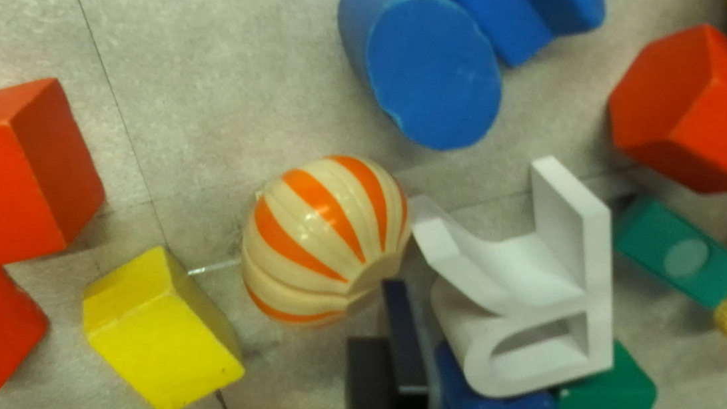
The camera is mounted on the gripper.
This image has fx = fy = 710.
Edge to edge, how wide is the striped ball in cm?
5.3 centimeters
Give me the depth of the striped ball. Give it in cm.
19.4 centimeters
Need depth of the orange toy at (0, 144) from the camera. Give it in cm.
18.3 centimeters
